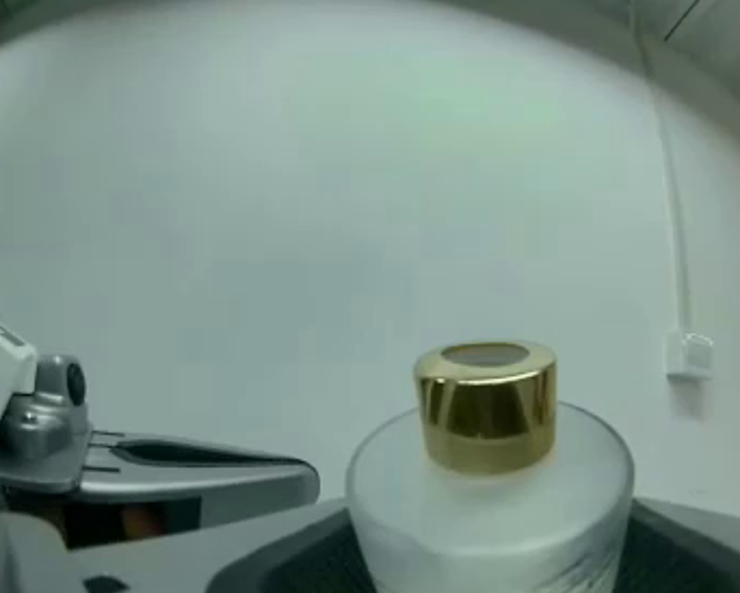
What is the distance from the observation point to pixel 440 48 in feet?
2.153

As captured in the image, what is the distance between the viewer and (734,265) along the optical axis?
1.481 feet

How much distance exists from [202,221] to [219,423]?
30.9 centimetres

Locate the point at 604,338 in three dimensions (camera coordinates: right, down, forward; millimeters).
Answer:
(378, 65, 437)

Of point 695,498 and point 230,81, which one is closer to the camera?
point 695,498

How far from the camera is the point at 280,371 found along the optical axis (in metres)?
0.467

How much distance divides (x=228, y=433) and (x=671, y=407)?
722mm

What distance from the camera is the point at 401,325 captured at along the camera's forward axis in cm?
47.2

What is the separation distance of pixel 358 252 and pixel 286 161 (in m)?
0.215

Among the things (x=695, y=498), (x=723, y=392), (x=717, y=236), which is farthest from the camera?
(x=717, y=236)

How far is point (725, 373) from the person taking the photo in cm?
38.5

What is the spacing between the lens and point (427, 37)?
0.670m

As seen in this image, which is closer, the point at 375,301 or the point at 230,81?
the point at 375,301

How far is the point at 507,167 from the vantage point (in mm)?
544

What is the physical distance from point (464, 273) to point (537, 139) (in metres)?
0.341

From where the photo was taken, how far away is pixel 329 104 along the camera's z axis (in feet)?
1.994

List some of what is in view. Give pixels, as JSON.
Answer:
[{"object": "jar", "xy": [490, 522]}]

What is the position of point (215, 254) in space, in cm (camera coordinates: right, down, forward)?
(-24.1, -6.6, 52.8)
